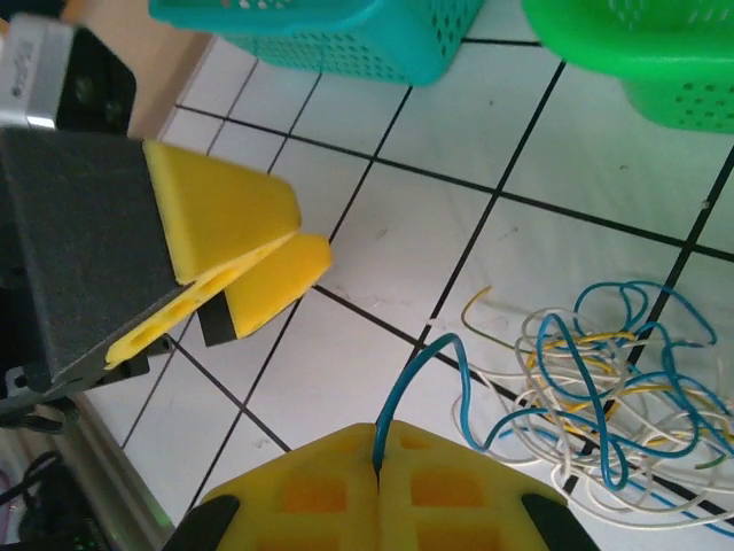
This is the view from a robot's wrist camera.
Need depth of the point at [607, 183] from the camera.
Options: 39 cm | 23 cm
23 cm
The point at [91, 312] vs the point at [372, 320], which is nearer the lens?
Options: the point at [372, 320] | the point at [91, 312]
the point at [91, 312]
From this vantage point, how far off is the point at [95, 365]?
Options: 6 cm | 11 cm
11 cm
Compute the depth difference, the point at [124, 309] minus the point at [396, 504].
Options: 4 cm | 6 cm
4 cm
Tell me how far into the scene the point at [291, 147] sits, measured from the camera.
Options: 38 cm | 58 cm
38 cm
Quick check: how far is the point at [372, 320] from the point at [291, 147]?
Options: 36 cm | 9 cm | 18 cm | 72 cm
18 cm
Can you estimate how far the point at [95, 365] is from the point at [396, 504]?
Options: 17 cm | 25 cm | 8 cm | 12 cm
8 cm
